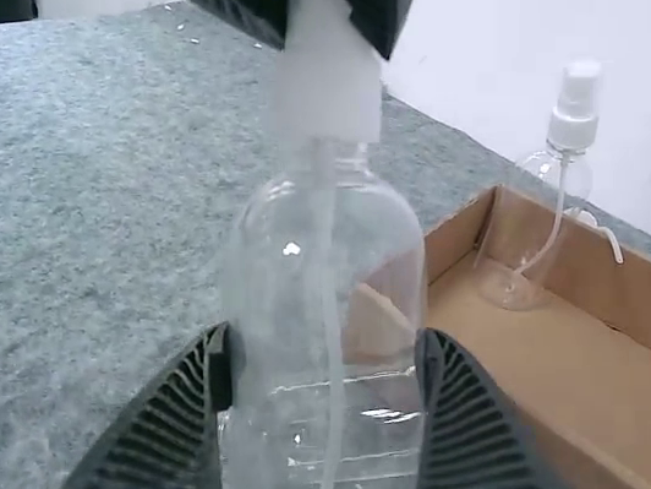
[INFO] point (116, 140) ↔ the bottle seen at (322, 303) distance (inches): 14.6
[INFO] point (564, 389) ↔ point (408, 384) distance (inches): 9.3
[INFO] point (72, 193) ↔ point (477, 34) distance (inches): 15.0
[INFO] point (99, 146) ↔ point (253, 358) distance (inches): 13.9
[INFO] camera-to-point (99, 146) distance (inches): 16.7
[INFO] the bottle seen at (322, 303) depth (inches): 4.5
